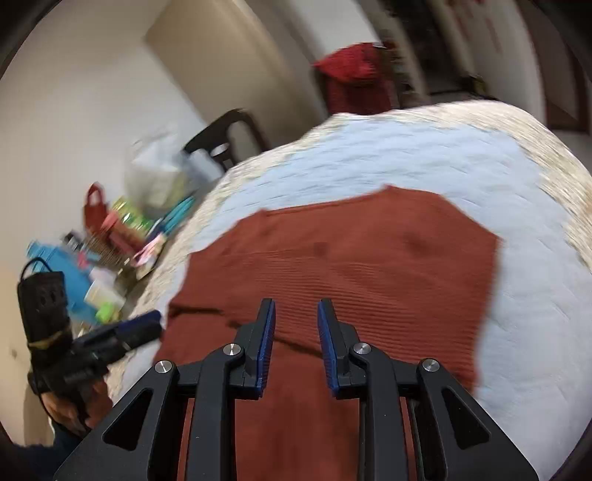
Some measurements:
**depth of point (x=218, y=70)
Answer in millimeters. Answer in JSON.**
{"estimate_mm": 826}

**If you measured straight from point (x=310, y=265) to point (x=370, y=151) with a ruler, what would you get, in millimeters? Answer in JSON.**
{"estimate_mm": 215}

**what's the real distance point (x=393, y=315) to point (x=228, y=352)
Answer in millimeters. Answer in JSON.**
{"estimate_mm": 116}

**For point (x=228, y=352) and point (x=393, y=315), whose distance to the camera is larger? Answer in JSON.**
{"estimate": "point (x=393, y=315)"}

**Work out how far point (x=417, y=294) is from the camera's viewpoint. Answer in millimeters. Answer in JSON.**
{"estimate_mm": 142}

